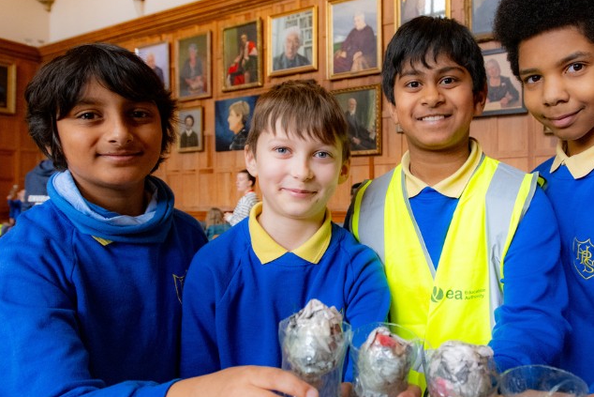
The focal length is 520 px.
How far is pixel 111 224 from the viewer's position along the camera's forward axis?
121 centimetres

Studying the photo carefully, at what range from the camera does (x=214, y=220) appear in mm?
7527

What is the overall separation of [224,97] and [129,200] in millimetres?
9563

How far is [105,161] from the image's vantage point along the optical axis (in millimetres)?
1229

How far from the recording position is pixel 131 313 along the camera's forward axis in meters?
1.21

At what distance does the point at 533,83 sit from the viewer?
126 cm

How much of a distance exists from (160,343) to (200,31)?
10.5 meters

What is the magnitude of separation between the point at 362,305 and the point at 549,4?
0.85 metres

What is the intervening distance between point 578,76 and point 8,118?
14332 mm

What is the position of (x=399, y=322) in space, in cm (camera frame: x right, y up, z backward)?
(26, -31, -124)

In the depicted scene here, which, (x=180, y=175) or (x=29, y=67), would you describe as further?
(x=29, y=67)

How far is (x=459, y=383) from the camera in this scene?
0.73 metres

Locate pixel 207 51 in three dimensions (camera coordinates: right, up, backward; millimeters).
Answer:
(-1736, 2901, -10811)

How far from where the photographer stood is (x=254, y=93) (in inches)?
399

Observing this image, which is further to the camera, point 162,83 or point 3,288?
point 162,83

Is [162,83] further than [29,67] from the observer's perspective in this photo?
No

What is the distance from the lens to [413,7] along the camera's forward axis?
27.0ft

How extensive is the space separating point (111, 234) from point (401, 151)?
7362 millimetres

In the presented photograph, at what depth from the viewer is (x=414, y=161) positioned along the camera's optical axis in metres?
1.38

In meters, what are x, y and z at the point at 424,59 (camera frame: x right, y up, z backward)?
(0.33, 0.35, -1.33)

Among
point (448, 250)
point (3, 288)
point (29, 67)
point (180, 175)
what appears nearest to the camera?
point (3, 288)

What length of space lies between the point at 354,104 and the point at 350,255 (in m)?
7.63

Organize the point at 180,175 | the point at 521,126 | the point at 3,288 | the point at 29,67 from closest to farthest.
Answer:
the point at 3,288 < the point at 521,126 < the point at 180,175 < the point at 29,67
